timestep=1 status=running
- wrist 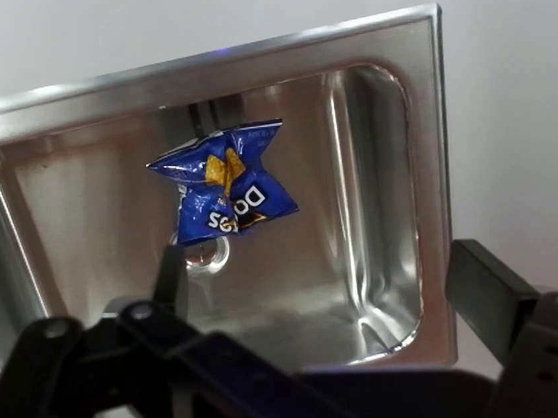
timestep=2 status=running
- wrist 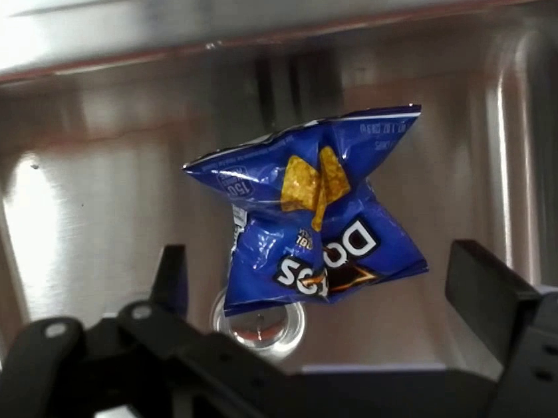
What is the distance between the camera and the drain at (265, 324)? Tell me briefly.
Estimated at 14 in.
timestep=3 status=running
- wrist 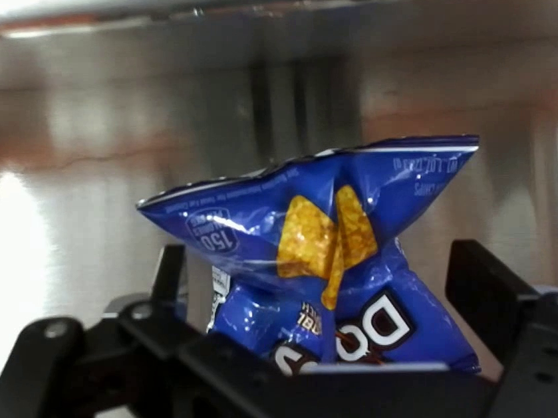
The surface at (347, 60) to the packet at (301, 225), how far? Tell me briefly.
4 in or so.
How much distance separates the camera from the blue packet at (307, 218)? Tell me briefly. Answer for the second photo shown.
About 11 in.
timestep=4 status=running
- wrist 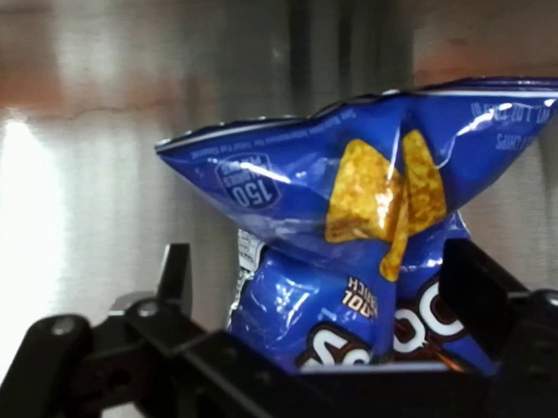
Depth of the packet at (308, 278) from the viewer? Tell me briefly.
It's roughly 7 in from the lens.
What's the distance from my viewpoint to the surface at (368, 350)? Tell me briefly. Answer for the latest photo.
Its depth is about 7 in.
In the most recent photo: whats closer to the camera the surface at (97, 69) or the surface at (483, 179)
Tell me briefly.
That would be the surface at (483, 179).
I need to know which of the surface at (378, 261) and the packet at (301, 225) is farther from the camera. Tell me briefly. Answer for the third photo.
My answer is the surface at (378, 261).
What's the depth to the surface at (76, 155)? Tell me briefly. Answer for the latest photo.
The camera is 8 in from the surface at (76, 155).
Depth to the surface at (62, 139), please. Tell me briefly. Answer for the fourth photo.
Roughly 8 in from the viewpoint.
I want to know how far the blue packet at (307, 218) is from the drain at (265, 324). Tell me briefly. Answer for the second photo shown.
Roughly 4 in.
